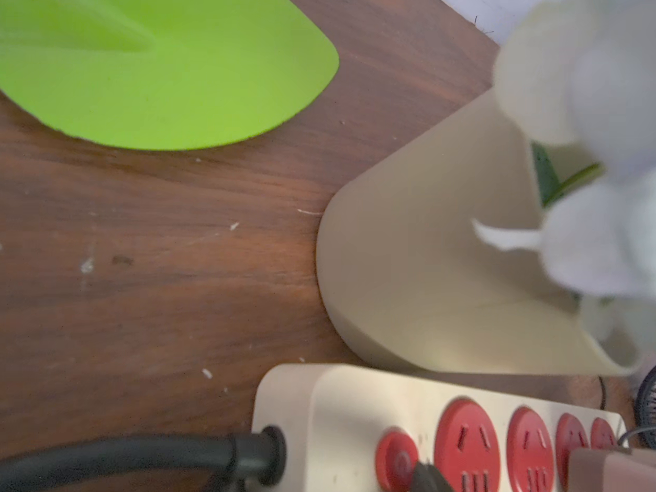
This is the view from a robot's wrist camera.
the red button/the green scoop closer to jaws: The red button
